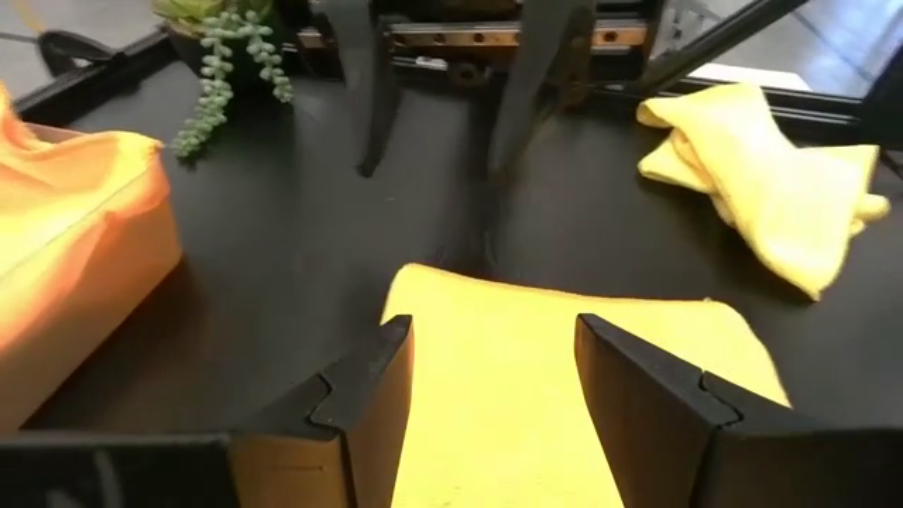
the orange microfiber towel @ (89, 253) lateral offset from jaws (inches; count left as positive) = 7.1
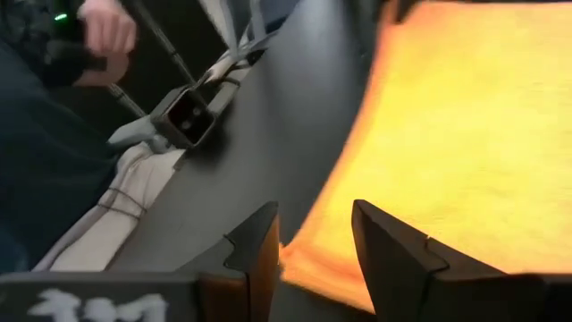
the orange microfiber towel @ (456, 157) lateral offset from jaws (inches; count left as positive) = -3.2
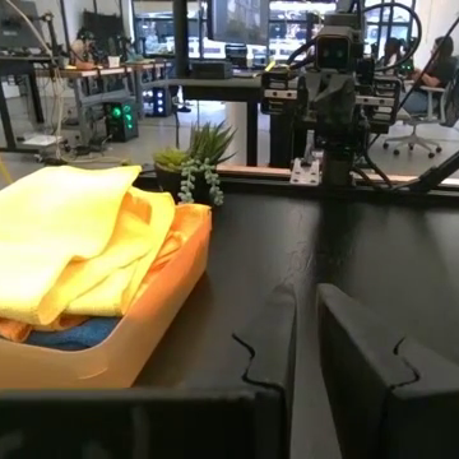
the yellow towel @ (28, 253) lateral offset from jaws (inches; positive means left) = 7.9
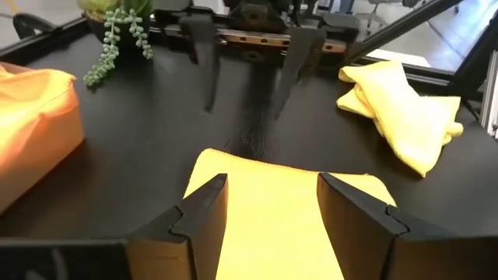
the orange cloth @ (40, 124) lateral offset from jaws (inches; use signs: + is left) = 7.7
